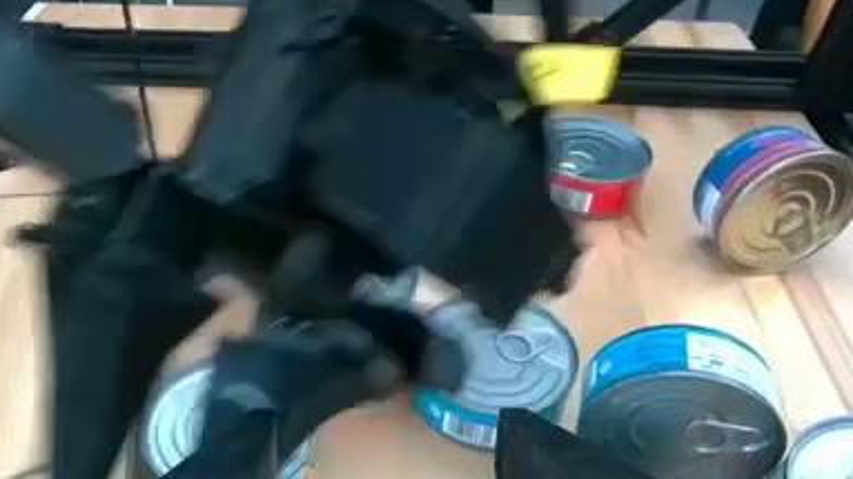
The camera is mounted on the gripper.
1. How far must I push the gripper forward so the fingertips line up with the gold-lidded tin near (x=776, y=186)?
33.1 centimeters
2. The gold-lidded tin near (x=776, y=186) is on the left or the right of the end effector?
right
